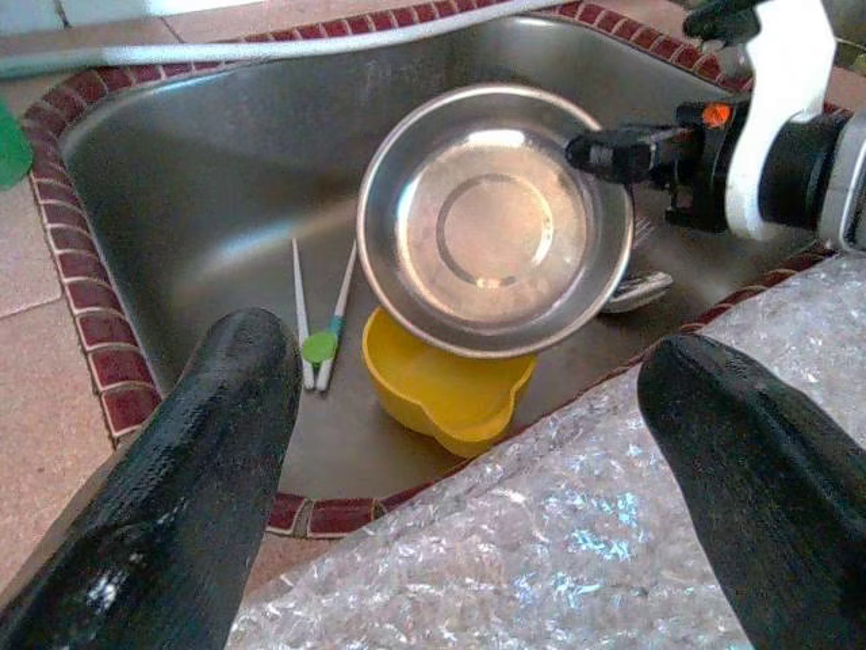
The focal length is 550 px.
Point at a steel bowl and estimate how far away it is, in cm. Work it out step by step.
Pixel: (494, 247)
Edge pixels: (436, 98), (547, 346)
Apparent span = sqrt((547 - 436)^2 + (346 - 98)^2) = 272 px
Actual span: about 16.7 cm
Distance from the camera = focal length * actual span / apparent span = 550 * 16.7 / 272 = 33.8 cm
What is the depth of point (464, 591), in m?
0.123
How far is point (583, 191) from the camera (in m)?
0.330
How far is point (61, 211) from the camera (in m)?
0.238
